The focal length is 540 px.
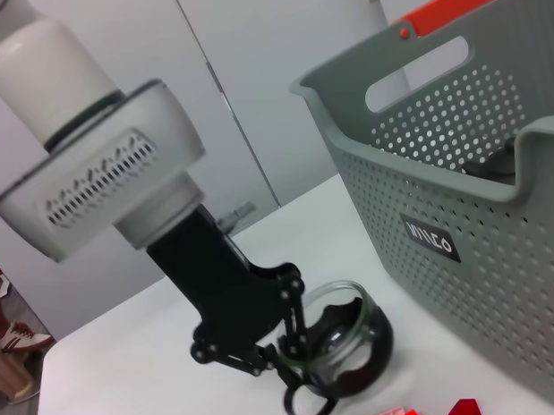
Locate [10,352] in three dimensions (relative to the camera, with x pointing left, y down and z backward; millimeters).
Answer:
(1086, 593, -2242)

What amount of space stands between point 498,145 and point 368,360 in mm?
280

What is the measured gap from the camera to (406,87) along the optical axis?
0.807 m

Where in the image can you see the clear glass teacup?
(342,343)

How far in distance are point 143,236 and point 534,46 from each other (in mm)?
399

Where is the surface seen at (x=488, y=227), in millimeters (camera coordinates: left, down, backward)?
(-103, 10, -265)

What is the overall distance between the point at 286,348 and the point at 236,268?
0.076m

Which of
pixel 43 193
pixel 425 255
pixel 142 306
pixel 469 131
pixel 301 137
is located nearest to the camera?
pixel 43 193

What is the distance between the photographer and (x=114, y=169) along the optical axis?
10.69 inches

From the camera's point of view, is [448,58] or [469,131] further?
[448,58]

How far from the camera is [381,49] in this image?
1.546 ft

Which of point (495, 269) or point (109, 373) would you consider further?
point (109, 373)

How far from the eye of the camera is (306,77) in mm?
444

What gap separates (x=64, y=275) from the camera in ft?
2.619

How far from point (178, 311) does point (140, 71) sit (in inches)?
12.77

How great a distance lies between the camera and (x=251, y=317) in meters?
0.344

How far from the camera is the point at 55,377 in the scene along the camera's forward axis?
613 millimetres

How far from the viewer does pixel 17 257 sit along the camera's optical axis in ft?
2.543
